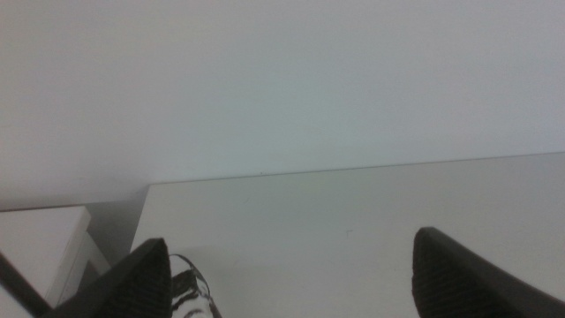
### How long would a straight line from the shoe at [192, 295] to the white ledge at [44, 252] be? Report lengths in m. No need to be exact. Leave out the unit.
0.28

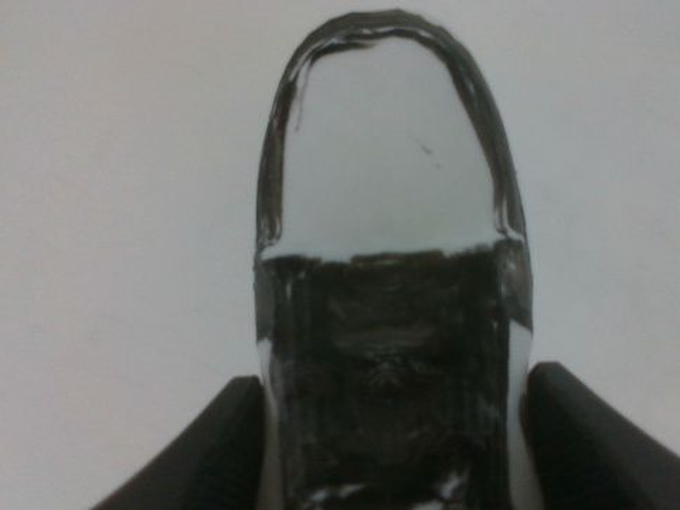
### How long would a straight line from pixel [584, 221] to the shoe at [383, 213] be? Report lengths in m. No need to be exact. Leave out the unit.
0.18

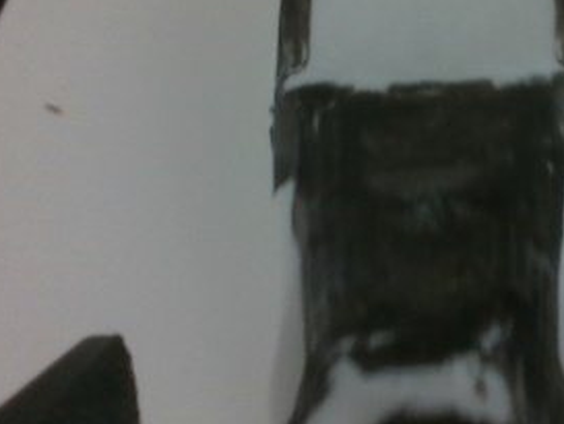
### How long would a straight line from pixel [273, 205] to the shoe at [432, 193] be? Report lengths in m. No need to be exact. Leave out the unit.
0.07

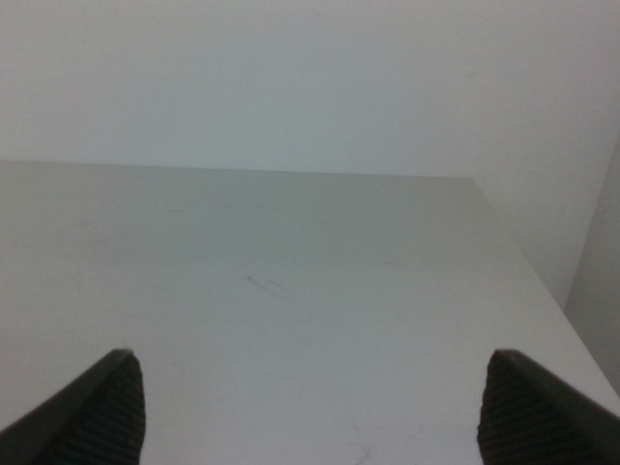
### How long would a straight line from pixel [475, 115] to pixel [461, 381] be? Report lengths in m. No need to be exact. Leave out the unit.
0.36

